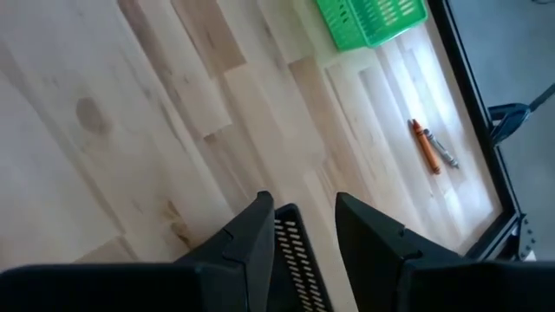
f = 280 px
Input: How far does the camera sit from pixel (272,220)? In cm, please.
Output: ~8.5 centimeters
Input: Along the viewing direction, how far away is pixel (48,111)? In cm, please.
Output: ~22.3 centimeters
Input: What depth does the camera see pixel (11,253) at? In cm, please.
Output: ~21.1 centimeters
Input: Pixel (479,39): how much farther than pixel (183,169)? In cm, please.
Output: ~171.6 centimeters
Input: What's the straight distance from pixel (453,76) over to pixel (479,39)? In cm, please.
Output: ~202.6 centimeters
